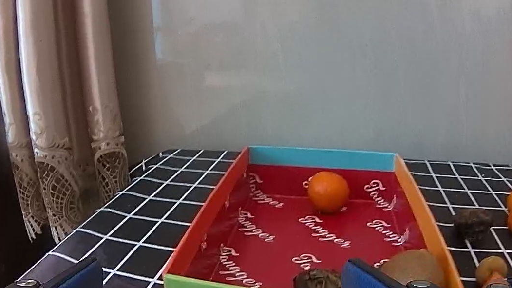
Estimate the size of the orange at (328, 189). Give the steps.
Real size ≈ 4.1 cm
Edge pixels: (328, 171), (328, 213)
Apparent size = 213 − 171 = 42 px
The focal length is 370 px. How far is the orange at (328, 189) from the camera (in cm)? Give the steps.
Distance from the camera = focal length × real size / apparent size = 370 × 4.1 / 42 = 36.1 cm
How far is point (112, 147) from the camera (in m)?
0.609
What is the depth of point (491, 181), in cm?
41.1
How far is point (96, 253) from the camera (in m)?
0.318
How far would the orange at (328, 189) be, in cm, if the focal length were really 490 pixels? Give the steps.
Distance from the camera = focal length × real size / apparent size = 490 × 4.1 / 42 = 47.8 cm
